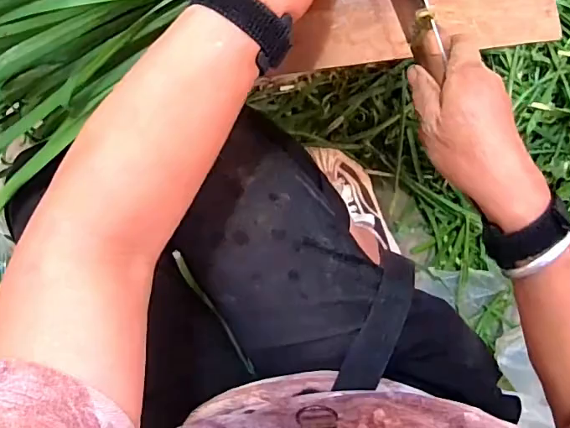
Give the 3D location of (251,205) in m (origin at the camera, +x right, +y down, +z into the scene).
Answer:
(-0.025, -0.007, 0.393)

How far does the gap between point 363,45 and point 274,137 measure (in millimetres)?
109

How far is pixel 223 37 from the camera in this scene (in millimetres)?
257

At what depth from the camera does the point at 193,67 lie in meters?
0.248

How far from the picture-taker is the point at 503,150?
29.6 cm

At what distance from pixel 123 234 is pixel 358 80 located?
21.91 inches

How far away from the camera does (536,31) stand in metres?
0.392

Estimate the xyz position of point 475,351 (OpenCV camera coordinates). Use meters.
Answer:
(0.168, 0.131, 0.435)

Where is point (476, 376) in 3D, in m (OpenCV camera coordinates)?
(0.161, 0.149, 0.415)

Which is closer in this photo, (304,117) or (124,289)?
(124,289)

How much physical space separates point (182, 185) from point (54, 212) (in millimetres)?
74

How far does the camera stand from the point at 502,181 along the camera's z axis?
0.973 feet

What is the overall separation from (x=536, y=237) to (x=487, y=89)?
0.099 meters

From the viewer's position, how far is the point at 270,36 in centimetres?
27.5

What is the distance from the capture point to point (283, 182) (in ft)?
1.342

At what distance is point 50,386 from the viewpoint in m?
0.183

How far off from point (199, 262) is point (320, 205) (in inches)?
4.31

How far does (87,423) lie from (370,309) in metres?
0.259

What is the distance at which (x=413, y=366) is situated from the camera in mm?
405
